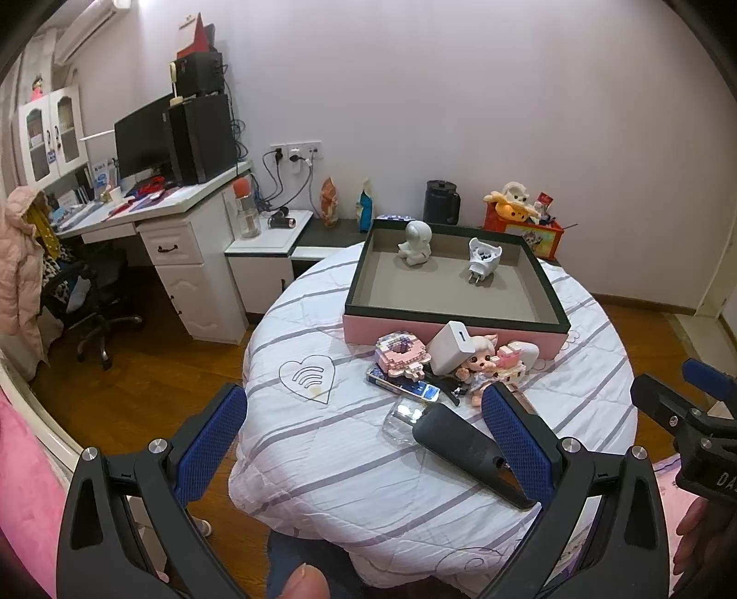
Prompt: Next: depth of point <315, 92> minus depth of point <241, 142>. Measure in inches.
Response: -6.7

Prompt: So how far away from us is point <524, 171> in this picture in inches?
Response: 42.2

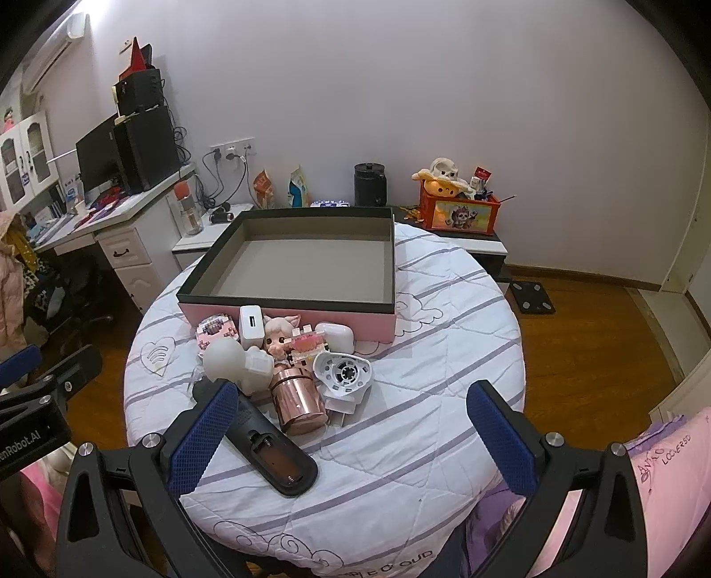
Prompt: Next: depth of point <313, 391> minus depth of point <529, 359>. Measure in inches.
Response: -32.1

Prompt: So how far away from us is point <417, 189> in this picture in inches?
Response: 47.8

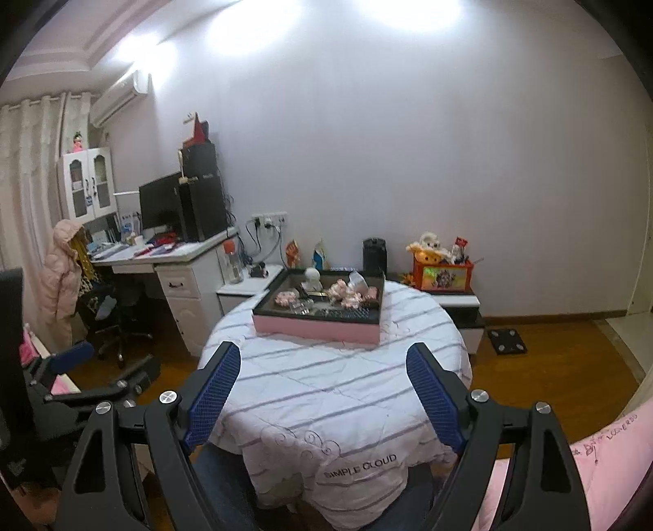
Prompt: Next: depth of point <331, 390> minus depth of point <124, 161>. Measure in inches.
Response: -48.3

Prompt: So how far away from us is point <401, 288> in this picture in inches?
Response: 27.3

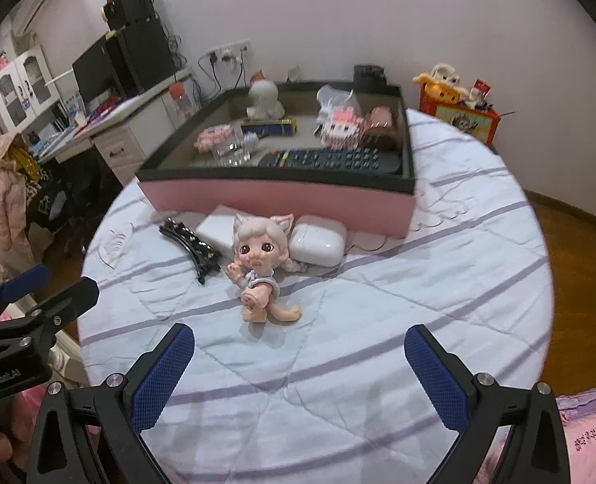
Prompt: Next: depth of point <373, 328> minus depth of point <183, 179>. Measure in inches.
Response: -2.5

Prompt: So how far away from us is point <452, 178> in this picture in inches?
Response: 9.3

